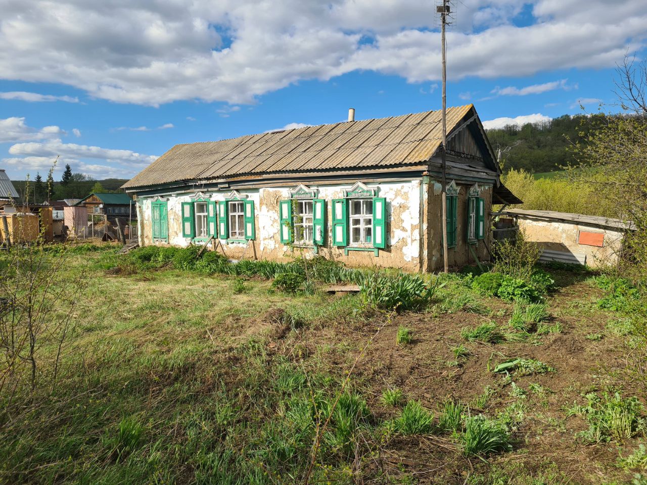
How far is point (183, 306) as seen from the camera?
7750mm

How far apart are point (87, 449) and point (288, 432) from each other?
1565mm

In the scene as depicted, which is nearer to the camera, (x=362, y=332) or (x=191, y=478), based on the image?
(x=191, y=478)

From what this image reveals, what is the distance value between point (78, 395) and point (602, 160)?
36.8ft

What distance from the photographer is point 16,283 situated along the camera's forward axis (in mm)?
3428

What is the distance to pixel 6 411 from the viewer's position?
3148 mm

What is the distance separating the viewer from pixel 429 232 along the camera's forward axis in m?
9.96

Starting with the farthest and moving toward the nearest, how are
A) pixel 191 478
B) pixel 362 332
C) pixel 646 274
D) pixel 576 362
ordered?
1. pixel 362 332
2. pixel 576 362
3. pixel 646 274
4. pixel 191 478

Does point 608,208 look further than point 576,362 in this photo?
Yes

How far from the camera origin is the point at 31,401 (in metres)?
3.58

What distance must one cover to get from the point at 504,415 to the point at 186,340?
13.4 ft

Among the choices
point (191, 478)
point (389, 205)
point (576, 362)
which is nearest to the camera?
point (191, 478)

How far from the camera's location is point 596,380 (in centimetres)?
441

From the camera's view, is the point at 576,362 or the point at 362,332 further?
the point at 362,332

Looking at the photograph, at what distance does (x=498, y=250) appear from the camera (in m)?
11.7

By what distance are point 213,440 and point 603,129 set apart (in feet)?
35.2

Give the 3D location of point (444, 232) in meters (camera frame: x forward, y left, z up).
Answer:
(9.84, -2.99, 0.26)

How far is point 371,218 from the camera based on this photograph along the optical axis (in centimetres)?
1073

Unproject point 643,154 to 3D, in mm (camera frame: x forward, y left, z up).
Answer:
(8586, -6941, 1912)

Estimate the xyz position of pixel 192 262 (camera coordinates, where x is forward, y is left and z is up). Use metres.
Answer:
(13.23, 4.38, -0.68)

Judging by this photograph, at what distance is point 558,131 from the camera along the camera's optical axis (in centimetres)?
3550

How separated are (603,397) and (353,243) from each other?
24.5ft

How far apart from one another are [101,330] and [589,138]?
1095cm
